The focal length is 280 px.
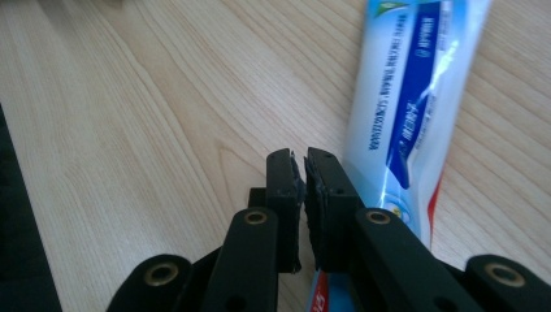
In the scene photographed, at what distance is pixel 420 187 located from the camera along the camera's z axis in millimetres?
111

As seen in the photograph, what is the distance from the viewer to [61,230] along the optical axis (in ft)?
0.470

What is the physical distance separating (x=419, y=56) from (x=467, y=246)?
0.079m

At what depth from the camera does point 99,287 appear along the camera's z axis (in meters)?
0.129

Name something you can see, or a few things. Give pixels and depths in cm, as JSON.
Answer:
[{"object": "tube", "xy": [410, 103], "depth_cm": 11.4}]

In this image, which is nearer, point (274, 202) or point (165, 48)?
point (274, 202)

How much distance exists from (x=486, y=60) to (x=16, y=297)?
254 mm

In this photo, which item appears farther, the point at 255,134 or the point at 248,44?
the point at 248,44

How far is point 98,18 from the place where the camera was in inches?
7.97

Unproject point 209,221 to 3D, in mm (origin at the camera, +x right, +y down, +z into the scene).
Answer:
(-31, 31, 132)

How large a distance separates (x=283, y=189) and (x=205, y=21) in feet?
0.491

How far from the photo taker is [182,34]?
182 millimetres

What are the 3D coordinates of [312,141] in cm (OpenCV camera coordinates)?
(1.8, -0.7, 13.9)

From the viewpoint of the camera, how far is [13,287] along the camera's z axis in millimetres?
134

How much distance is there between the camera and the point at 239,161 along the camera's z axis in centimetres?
14.1

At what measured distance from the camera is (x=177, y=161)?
0.147 meters

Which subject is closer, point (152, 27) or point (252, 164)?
point (252, 164)

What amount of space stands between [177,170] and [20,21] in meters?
0.196
